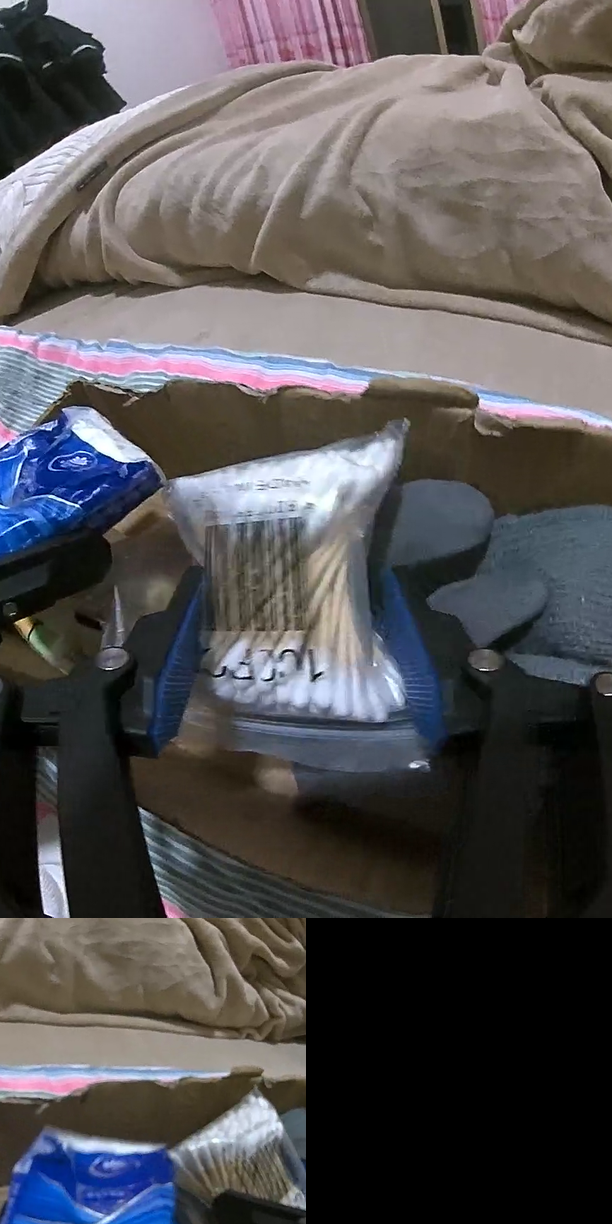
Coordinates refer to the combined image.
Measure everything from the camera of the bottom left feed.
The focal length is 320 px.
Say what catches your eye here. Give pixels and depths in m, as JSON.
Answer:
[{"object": "heaped beige blanket", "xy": [40, 940], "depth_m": 0.329}, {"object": "blue tissue pack", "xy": [92, 1212], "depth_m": 0.086}]

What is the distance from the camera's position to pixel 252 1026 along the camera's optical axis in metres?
0.504

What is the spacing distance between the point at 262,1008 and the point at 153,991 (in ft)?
0.616

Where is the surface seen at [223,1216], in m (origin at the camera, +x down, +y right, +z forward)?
(0.060, 0.032, 0.125)

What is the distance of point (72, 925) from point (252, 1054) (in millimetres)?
303

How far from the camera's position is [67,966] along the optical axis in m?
0.352

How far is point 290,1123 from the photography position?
21.7 centimetres

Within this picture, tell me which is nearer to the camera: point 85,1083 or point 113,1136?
point 113,1136

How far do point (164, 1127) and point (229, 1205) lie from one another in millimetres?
72

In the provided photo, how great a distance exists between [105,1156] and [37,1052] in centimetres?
24.2

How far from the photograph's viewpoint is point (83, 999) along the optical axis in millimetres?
380

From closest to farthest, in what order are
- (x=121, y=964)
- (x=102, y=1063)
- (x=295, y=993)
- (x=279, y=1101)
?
(x=279, y=1101), (x=102, y=1063), (x=121, y=964), (x=295, y=993)

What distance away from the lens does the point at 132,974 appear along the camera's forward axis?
384 mm

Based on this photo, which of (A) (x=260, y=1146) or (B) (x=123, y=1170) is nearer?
(B) (x=123, y=1170)

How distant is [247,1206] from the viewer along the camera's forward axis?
120 mm

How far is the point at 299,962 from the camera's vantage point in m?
0.494

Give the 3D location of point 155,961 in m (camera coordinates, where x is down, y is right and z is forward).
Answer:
(-0.137, 0.007, 0.389)

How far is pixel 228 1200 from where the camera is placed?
0.411ft
